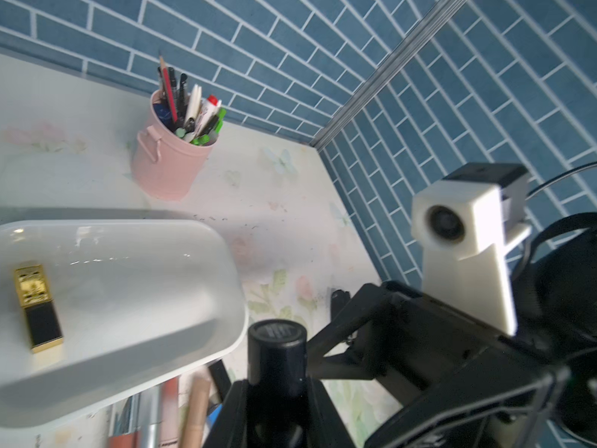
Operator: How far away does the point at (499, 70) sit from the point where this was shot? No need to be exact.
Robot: The camera is 23 inches from the point at (499, 70).
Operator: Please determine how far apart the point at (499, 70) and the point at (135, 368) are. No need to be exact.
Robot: Looks like 32 inches.
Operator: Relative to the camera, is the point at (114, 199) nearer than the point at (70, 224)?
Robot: no
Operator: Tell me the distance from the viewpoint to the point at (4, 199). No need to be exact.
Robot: It's roughly 10 inches from the lens.
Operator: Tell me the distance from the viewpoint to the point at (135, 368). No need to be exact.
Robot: Around 10 inches.
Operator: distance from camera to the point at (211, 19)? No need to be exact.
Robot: Depth: 17 inches.
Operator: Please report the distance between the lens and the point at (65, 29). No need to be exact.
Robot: Around 14 inches.
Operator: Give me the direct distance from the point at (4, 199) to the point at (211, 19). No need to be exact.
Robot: The distance is about 16 inches.
